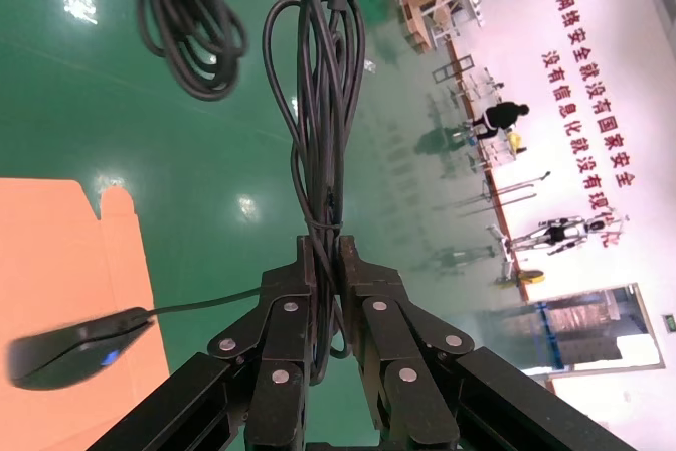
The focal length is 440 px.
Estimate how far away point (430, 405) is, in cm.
8.0
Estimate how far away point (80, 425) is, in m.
0.450
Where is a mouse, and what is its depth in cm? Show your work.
Position in the image: (55, 357)
Edges: (8, 371), (139, 336)
Apparent span = sqrt((139 - 8)**2 + (371 - 336)**2) = 136 px
True span ~ 13.6 cm
Depth = focal length * true span / apparent span = 440 * 13.6 / 136 = 44.0 cm
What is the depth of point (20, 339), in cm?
42.0
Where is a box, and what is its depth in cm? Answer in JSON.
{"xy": [10, 266], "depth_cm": 42.7}
